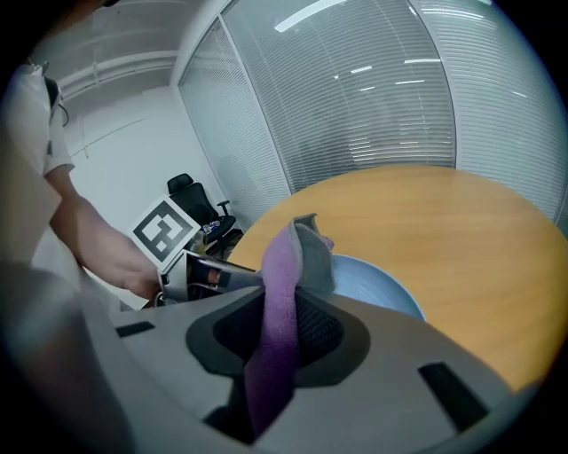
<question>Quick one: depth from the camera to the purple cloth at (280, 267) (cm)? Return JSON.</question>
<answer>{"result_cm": 9.8}</answer>
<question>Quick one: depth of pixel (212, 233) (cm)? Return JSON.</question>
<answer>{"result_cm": 134.2}</answer>
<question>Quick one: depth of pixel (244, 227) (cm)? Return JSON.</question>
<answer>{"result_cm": 197.0}</answer>
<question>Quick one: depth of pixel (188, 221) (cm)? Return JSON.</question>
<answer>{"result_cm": 12.6}</answer>
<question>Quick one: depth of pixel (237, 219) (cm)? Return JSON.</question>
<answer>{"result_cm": 194.1}</answer>
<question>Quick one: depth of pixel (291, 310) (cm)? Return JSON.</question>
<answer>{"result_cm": 8.2}</answer>
